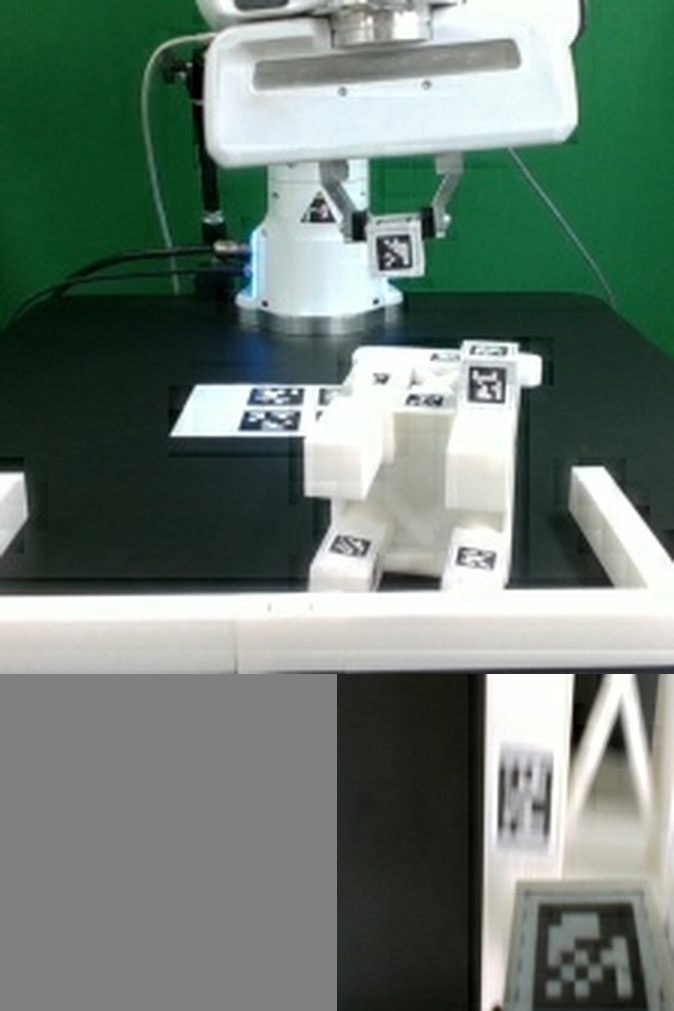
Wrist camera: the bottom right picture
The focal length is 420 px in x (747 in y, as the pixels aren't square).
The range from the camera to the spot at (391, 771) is 260 millimetres.
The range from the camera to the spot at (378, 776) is 261 millimetres.
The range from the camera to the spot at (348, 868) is 275 millimetres.
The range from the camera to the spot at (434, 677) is 247 millimetres.
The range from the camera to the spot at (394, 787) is 262 millimetres.
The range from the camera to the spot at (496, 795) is 162 millimetres.
